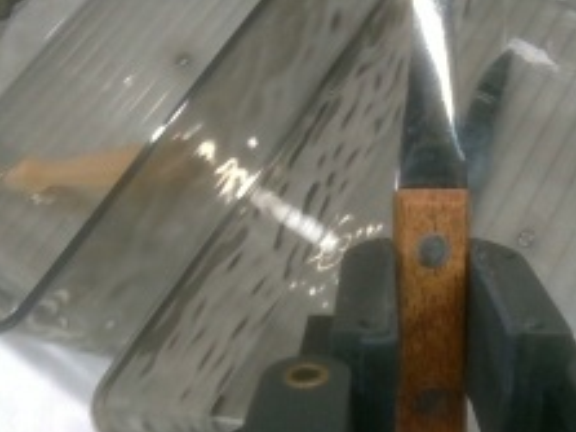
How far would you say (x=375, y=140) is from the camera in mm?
237

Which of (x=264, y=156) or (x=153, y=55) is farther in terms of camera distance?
(x=153, y=55)

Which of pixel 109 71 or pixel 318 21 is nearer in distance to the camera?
pixel 318 21

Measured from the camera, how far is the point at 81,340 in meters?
0.204

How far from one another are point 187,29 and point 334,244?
0.142 m

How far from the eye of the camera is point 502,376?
0.067 metres

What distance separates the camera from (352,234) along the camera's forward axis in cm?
23.6

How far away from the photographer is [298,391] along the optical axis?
0.211 ft

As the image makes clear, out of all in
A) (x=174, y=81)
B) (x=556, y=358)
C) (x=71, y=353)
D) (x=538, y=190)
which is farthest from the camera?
(x=174, y=81)

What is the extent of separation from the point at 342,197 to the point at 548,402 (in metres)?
0.171

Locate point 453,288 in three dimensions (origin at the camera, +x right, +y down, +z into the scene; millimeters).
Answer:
(25, 11, 81)

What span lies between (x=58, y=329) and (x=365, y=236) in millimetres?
118

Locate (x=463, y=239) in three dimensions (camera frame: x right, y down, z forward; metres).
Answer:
(0.026, 0.003, 0.080)

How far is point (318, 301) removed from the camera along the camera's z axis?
22.7 centimetres

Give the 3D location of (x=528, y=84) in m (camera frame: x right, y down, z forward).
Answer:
(0.108, -0.060, 0.243)

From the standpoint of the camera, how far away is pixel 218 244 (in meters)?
0.169

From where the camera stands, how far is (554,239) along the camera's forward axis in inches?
8.43

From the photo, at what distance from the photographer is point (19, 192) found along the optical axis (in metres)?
0.284

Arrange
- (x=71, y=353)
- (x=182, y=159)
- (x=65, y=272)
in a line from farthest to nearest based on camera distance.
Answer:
(x=71, y=353), (x=182, y=159), (x=65, y=272)

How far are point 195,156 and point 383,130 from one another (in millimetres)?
82

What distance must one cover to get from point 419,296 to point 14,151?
264mm

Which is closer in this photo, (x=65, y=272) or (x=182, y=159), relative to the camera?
(x=65, y=272)

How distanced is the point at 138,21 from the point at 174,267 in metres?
0.148
